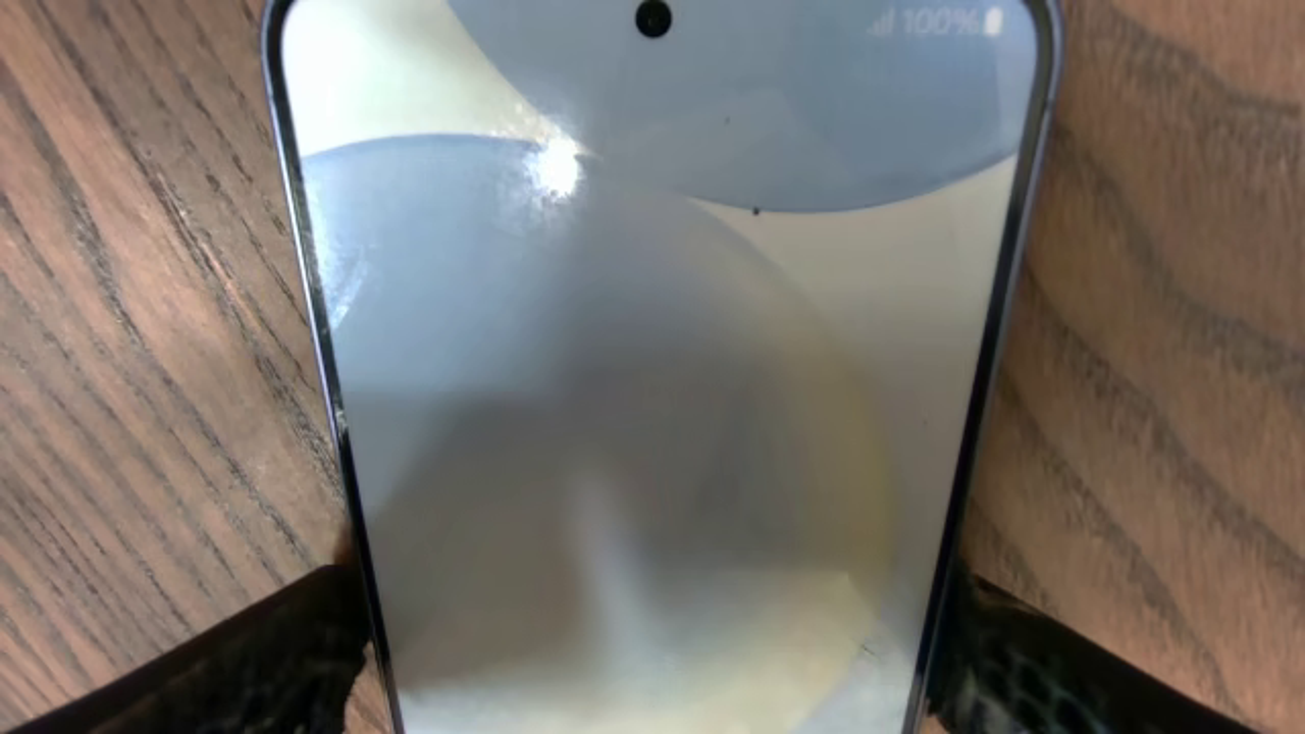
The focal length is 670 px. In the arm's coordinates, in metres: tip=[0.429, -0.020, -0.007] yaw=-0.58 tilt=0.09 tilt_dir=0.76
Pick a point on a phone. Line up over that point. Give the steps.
Phone: at (659, 206)
Spot straight below the gripper: (647, 602)
Gap right in the image ≈ 0.000 m
Gap up in the image ≈ 0.056 m
Image right, in the arm's axes = (cos(yaw), sin(yaw)) = (cos(-0.58), sin(-0.58)) = (0.836, -0.548)
Image up, in the arm's axes = (-sin(yaw), cos(yaw)) = (0.548, 0.836)
Move = gap right × image right + gap up × image up = 0.000 × (0.836, -0.548) + 0.056 × (0.548, 0.836) = (0.031, 0.047) m
Goal = tip + move = (0.429, -0.020) + (0.031, 0.047) = (0.460, 0.027) m
Length of the move = √(0.031² + 0.047²) = 0.056 m
Lined up to begin with (within 0.02 m)? 0.056 ≥ 0.02, so no
